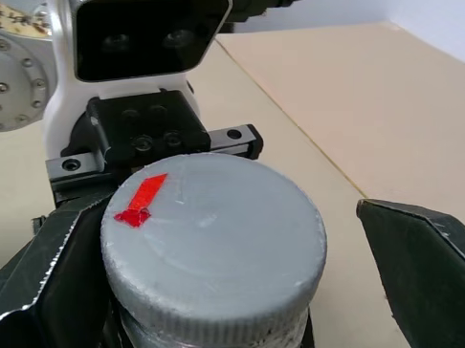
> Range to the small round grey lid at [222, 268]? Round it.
about 7 centimeters
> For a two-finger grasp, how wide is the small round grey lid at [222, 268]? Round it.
about 5 centimeters
